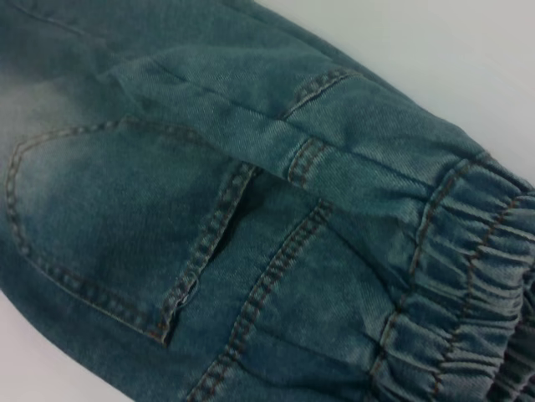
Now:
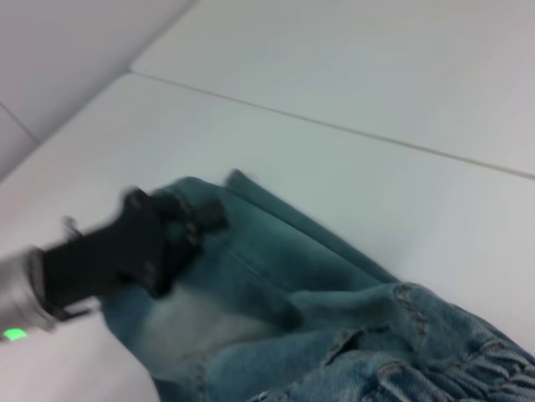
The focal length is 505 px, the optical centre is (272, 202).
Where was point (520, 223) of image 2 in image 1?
out of view
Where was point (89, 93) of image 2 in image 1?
out of view
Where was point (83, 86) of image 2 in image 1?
out of view
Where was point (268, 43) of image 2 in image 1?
out of view
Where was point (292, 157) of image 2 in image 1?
out of view
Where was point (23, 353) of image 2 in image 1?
out of view
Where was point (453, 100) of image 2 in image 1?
out of view
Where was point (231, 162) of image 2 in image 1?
out of view
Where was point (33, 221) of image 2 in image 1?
out of view
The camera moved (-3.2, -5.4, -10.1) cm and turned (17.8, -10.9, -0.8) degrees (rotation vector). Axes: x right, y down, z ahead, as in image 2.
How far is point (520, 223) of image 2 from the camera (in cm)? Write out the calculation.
In image 1: out of view, so can't triangulate
Depth ≈ 40.5 cm
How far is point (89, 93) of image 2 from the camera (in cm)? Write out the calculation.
In image 1: out of view, so can't triangulate
Depth ≈ 87.6 cm
